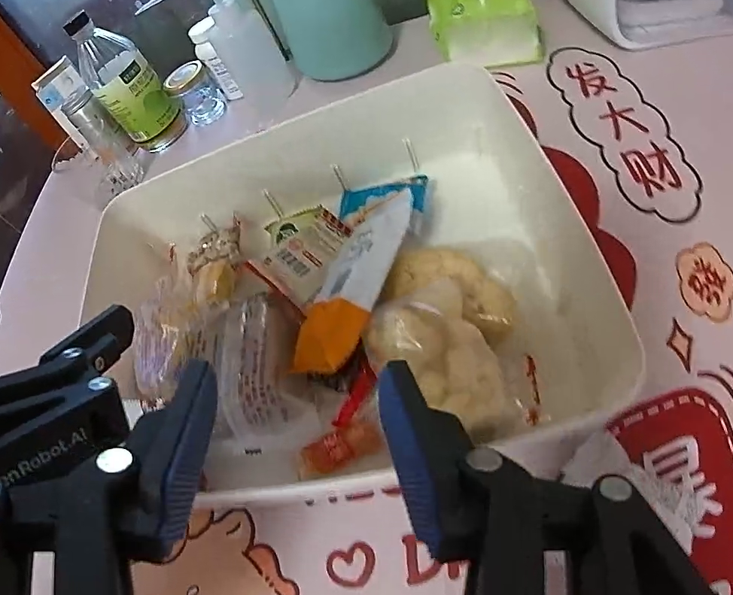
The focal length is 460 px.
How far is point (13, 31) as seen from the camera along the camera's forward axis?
0.392m

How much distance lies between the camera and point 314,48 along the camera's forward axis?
16.62 inches

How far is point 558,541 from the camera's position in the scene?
7.3 centimetres

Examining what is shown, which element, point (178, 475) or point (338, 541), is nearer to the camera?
point (178, 475)

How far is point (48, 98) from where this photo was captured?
0.463m

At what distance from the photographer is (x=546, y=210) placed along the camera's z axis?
0.824ft

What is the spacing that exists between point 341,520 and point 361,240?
0.565ft

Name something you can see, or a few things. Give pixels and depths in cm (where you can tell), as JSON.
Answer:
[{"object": "white bin", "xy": [588, 262], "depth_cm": 20.8}, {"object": "orange-and-white stick pack", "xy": [356, 283], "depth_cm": 25.9}, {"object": "clear packet", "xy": [250, 373]}]

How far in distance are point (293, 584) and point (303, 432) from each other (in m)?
0.101

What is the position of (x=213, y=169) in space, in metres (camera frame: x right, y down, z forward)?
(-0.116, -0.097, 0.327)

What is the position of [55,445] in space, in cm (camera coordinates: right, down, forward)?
(-8.0, 4.2, 9.7)

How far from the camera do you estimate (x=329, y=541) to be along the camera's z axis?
0.827 feet

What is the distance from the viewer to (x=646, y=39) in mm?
346

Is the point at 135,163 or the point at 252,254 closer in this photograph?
the point at 252,254

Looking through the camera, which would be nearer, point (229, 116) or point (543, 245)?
point (543, 245)

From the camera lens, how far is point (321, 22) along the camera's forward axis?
39.3 cm

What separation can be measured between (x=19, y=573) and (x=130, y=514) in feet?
0.089

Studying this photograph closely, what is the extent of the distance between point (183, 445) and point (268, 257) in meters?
0.229
